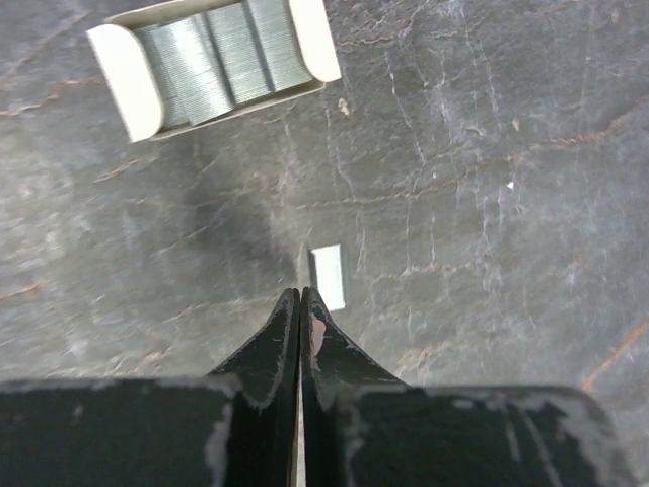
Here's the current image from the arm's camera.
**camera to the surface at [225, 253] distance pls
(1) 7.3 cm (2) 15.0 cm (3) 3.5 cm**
(2) 15.0 cm

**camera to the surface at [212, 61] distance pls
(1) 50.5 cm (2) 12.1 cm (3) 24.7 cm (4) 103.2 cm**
(2) 12.1 cm

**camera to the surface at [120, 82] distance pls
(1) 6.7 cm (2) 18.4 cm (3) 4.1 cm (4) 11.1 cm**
(4) 11.1 cm

